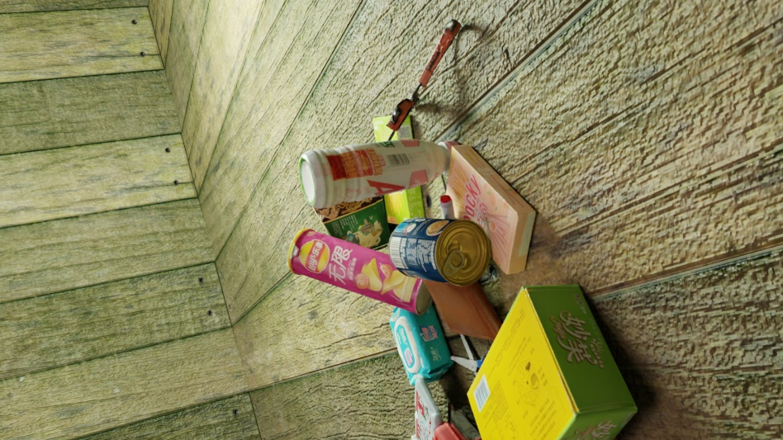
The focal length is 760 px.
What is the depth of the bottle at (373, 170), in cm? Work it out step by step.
Edges: (300, 182), (449, 152)
True size across the line of sight ≈ 18.2 cm
Apparent size = √((449 - 300)² + (182 - 152)²) = 152 px
Depth = focal length · true size / apparent size = 760 · 18.2 / 152 = 91.0 cm
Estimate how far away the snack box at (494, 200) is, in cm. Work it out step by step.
Edges: (441, 142), (528, 250)
True size across the line of sight ≈ 16.2 cm
Apparent size = √((528 - 441)² + (250 - 142)²) = 139 px
Depth = focal length · true size / apparent size = 760 · 16.2 / 139 = 88.6 cm
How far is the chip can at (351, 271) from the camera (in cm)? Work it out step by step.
Edges: (289, 247), (429, 293)
True size across the line of sight ≈ 21.2 cm
Apparent size = √((429 - 289)² + (293 - 247)²) = 147 px
Depth = focal length · true size / apparent size = 760 · 21.2 / 147 = 109.6 cm
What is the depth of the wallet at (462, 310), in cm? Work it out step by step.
Edges: (424, 282), (494, 338)
True size across the line of sight ≈ 11.5 cm
Apparent size = √((494 - 424)² + (338 - 282)²) = 90 px
Depth = focal length · true size / apparent size = 760 · 11.5 / 90 = 97.1 cm
